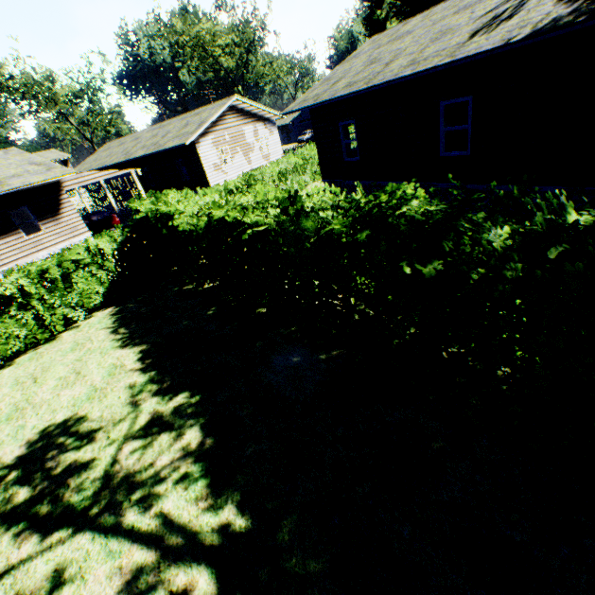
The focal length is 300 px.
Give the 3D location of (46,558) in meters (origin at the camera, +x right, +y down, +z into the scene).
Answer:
(-3.38, 3.52, 4.10)

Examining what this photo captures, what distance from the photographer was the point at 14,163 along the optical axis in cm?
1777

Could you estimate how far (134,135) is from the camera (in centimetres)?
3117

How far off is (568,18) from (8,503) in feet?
43.6

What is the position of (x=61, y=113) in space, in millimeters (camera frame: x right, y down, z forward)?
(-36447, -28637, 46926)

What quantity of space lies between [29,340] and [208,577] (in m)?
9.49

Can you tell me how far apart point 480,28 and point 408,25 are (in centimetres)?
700

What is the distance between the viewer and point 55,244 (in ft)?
58.8

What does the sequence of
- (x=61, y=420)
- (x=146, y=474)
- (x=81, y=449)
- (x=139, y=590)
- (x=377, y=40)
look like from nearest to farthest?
(x=139, y=590)
(x=146, y=474)
(x=81, y=449)
(x=61, y=420)
(x=377, y=40)

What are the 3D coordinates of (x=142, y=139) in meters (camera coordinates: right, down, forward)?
(-14.34, -14.67, 28.05)

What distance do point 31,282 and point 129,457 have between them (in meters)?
7.33

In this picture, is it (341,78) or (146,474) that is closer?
(146,474)

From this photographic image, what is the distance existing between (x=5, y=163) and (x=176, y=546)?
23506 mm

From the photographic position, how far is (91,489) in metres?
4.84

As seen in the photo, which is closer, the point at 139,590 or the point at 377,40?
the point at 139,590

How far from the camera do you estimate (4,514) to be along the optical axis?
4830 mm

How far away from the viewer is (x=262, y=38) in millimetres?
62780

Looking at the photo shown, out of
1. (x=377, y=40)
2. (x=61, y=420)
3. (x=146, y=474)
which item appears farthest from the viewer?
(x=377, y=40)

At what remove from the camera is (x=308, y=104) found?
12672 millimetres

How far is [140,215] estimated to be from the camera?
10.1 m

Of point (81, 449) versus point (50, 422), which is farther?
point (50, 422)

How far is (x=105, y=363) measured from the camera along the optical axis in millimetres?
7870

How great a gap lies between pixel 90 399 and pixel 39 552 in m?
3.05
